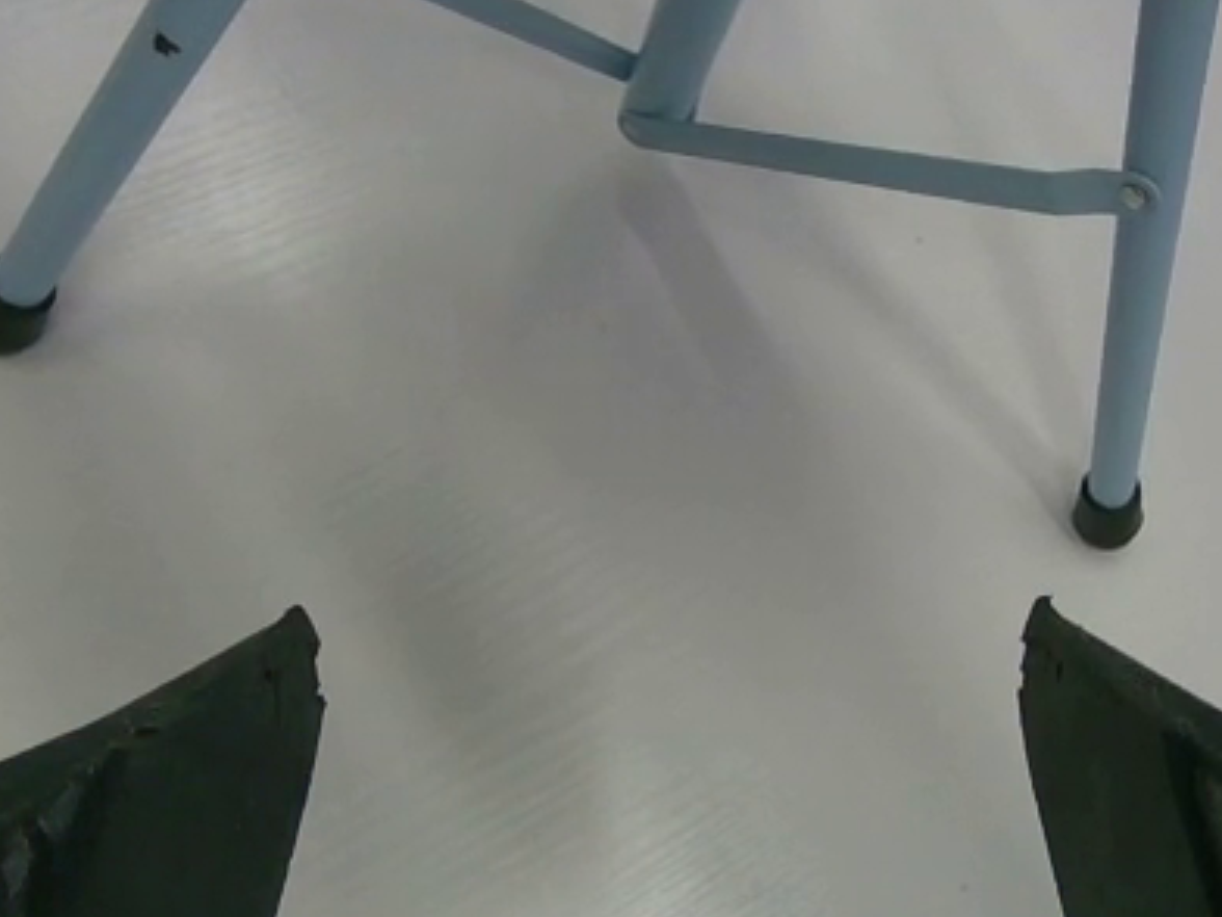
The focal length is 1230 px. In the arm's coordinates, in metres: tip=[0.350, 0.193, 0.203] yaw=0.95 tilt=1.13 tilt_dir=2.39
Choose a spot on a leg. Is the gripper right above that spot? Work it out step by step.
Leg: pixel (123, 123)
Spot straight below the gripper: (514, 729)
Error right in the picture: about -0.089 m
Error up in the picture: about 0.111 m
Picture right, in the arm's axes = (cos(yaw), sin(yaw)) = (cos(0.95), sin(0.95)) = (0.582, 0.813)
Picture up, in the arm's axes = (-sin(yaw), cos(yaw)) = (-0.813, 0.582)
Move = error right * picture right + error up * picture up = -0.089 * (0.582, 0.813) + 0.111 * (-0.813, 0.582) = (-0.142, -0.008) m
Target = tip + move = (0.350, 0.193) + (-0.142, -0.008) = (0.208, 0.185) m
Distance to move = sqrt((-0.142)^2 + (-0.008)^2) = 0.142 m
Lined up (within 0.02 m)? 0.142 >= 0.02, so no
